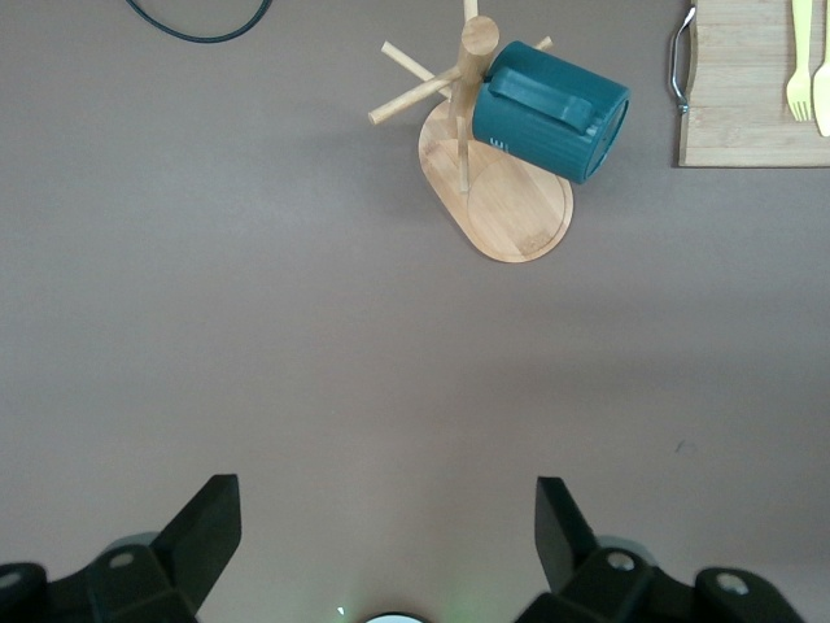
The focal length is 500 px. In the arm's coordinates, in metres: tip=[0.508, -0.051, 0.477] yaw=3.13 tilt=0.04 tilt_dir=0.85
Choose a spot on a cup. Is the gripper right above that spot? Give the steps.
Cup: pixel (553, 110)
Going straight down, the gripper lands at: (420, 322)
Gap right in the picture ≈ 0.102 m
Gap up in the picture ≈ 0.181 m
Picture right, in the arm's axes = (cos(yaw), sin(yaw)) = (cos(3.13), sin(3.13)) = (-1.000, 0.012)
Picture up, in the arm's axes = (-sin(yaw), cos(yaw)) = (-0.012, -1.000)
Move = gap right × picture right + gap up × picture up = 0.102 × (-1.000, 0.012) + 0.181 × (-0.012, -1.000) = (-0.104, -0.180) m
Goal = tip + move = (0.508, -0.051) + (-0.104, -0.180) = (0.404, -0.231) m
Distance to move = √((-0.104)² + (-0.180)²) = 0.208 m
Lined up (within 0.02 m)? 0.208 ≥ 0.02, so no
